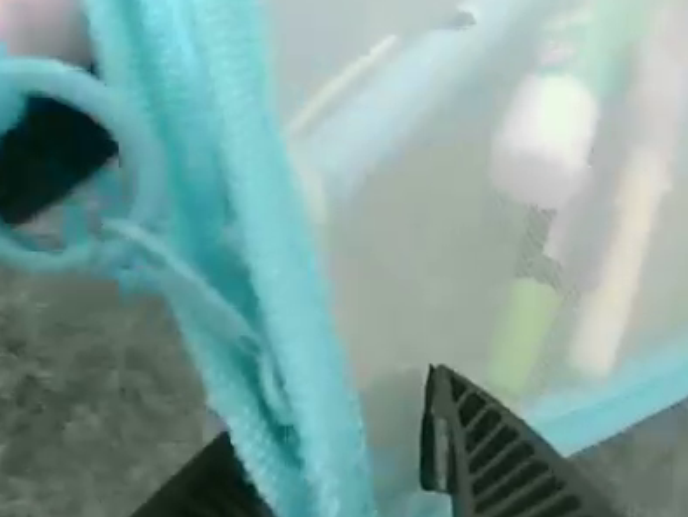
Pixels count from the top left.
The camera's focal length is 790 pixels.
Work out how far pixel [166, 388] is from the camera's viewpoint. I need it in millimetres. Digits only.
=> 191
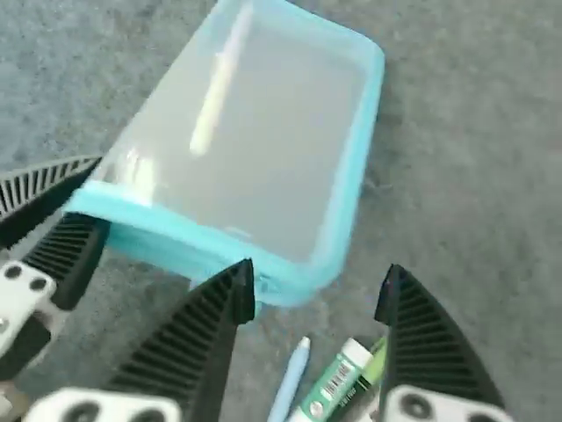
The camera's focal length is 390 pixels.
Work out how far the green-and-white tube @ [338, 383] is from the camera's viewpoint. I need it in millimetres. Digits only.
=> 266
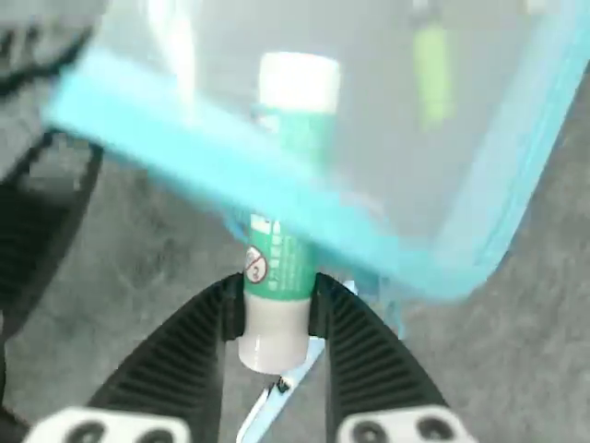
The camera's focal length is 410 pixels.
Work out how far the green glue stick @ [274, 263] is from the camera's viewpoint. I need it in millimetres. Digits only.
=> 114
